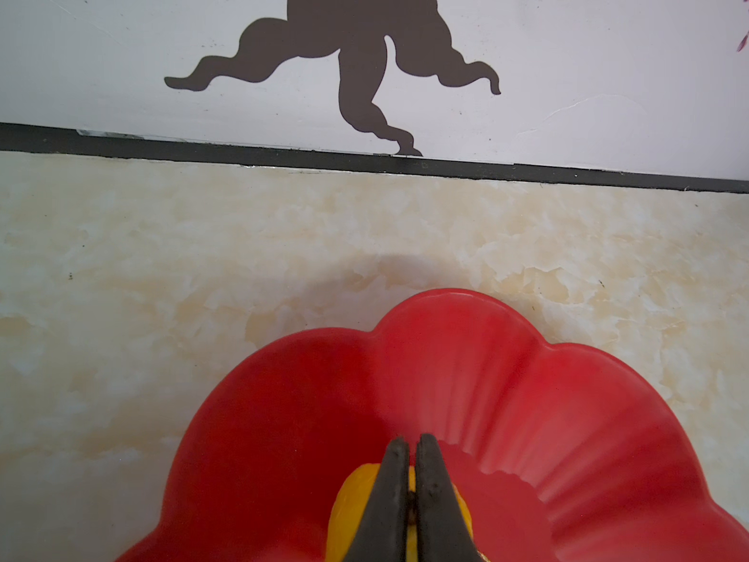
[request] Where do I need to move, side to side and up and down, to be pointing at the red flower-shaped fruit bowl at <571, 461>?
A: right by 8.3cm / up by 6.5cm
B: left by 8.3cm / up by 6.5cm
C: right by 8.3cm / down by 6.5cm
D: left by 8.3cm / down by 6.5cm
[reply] C: right by 8.3cm / down by 6.5cm
